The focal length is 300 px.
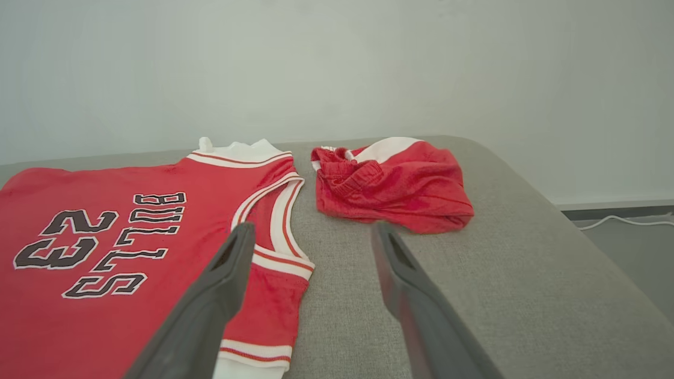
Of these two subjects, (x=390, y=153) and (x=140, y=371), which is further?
(x=390, y=153)

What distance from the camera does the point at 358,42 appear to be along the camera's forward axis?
0.56 meters

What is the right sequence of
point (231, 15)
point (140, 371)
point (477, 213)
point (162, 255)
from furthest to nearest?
point (231, 15) → point (477, 213) → point (162, 255) → point (140, 371)

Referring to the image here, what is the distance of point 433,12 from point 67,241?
25.10 inches

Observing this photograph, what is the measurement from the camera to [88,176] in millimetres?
382

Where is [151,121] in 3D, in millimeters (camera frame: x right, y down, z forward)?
(-394, -144, 608)

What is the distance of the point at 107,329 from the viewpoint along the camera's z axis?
0.21m

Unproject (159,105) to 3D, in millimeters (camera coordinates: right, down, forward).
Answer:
(-368, -174, 592)

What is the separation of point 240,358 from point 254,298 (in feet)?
0.17

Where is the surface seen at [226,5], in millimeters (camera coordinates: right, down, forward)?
(-193, -323, 510)

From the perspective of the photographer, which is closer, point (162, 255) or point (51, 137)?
point (162, 255)

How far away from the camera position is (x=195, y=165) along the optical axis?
392mm

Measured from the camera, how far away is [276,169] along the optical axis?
1.268 feet

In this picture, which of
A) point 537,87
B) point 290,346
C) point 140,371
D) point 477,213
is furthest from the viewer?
point 537,87

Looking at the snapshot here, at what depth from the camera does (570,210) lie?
2.713 feet

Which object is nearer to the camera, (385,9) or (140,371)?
(140,371)

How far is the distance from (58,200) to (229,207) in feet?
0.74

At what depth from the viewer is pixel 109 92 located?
1.872 ft

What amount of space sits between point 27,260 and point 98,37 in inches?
17.98

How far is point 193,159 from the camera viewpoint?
39.9 cm

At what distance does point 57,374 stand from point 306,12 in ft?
1.90

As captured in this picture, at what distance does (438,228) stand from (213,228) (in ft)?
0.74

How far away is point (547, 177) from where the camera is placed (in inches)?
30.13
